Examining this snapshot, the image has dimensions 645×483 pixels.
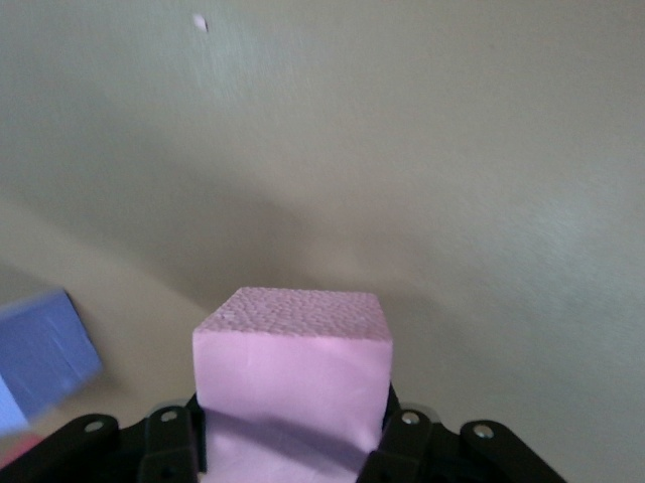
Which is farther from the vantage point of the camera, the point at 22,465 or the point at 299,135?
the point at 299,135

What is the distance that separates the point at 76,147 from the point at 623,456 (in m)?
0.396

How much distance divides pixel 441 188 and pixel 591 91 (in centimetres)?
9.0

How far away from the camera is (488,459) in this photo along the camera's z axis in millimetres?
96

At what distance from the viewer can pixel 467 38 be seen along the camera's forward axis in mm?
202

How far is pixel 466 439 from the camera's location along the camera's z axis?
106 millimetres

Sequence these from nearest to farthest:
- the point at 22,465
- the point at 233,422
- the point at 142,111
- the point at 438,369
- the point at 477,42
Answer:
1. the point at 22,465
2. the point at 233,422
3. the point at 477,42
4. the point at 142,111
5. the point at 438,369

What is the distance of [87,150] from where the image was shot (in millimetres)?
232

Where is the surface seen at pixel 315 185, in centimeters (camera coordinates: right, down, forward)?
(-0.6, -3.5, 22.5)

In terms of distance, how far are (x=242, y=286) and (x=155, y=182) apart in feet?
0.266

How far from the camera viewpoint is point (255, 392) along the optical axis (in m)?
0.114

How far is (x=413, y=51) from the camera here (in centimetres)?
20.5

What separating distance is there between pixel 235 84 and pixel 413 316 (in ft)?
0.562

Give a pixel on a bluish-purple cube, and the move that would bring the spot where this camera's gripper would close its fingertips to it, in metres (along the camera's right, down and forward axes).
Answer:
[40, 353], offset (-0.156, 0.001, 0.062)

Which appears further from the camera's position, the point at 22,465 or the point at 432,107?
the point at 432,107

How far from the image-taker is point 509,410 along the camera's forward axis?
251 mm

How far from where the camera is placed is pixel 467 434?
0.107 meters

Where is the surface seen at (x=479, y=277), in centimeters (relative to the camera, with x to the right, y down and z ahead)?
(9.1, 1.9, 23.2)
